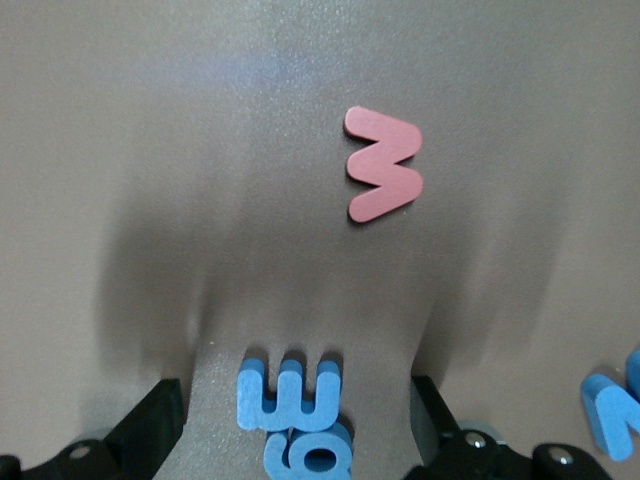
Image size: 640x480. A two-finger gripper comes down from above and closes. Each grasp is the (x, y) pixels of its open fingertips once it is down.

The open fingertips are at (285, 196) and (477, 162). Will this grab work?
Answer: Yes

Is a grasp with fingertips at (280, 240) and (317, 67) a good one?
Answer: No

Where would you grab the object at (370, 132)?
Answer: [[314, 169], [449, 157]]

